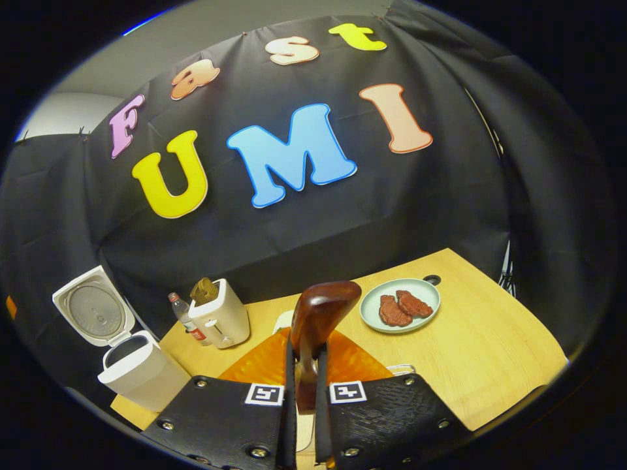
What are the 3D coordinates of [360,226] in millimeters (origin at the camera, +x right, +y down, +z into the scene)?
(154, -33, 680)

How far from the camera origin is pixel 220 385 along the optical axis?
0.06 m

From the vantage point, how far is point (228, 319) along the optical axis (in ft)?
1.67

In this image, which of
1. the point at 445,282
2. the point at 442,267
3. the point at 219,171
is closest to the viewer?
the point at 445,282

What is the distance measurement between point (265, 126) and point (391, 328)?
2.505ft

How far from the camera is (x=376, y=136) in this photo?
60.1 centimetres

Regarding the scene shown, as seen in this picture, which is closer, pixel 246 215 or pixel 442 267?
pixel 442 267

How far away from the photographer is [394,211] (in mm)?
656

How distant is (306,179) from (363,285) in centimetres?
42.5

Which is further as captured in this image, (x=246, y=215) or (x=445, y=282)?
(x=246, y=215)

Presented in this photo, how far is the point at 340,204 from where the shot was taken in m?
0.67

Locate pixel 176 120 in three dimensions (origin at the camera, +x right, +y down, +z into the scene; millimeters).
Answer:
(-517, -506, 562)

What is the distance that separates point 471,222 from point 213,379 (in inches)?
34.13

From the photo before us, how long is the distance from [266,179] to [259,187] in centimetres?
3.9

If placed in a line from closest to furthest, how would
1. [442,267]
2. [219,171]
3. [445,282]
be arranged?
1. [445,282]
2. [442,267]
3. [219,171]

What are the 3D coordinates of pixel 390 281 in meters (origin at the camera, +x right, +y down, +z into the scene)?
(0.221, 0.149, 0.557)

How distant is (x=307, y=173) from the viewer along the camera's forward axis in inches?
25.60

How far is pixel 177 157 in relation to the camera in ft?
1.97

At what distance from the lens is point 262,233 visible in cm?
69.9

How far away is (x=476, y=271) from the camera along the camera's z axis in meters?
0.46

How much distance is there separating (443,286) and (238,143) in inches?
31.66

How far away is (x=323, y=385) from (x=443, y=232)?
755 millimetres
